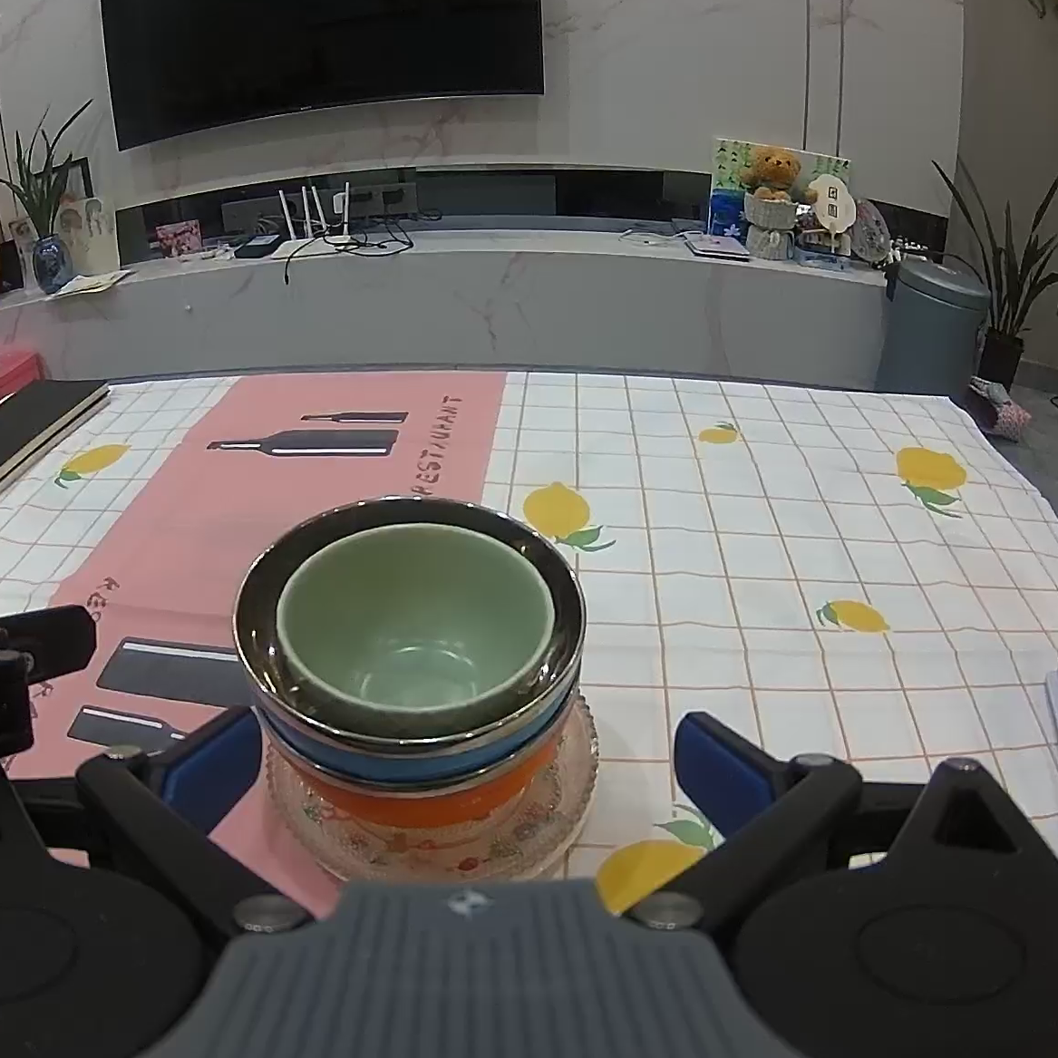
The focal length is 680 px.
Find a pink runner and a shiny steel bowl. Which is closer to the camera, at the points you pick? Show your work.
Pink runner: at (165, 572), depth: about 44.1 cm
Shiny steel bowl: at (548, 679), depth: about 21.8 cm
Comparison: 21.8 < 44.1
Answer: shiny steel bowl
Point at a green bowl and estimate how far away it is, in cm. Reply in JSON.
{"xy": [407, 630], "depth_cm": 26.0}
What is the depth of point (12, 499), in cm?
53.6
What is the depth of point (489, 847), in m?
0.25
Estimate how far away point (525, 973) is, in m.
0.05
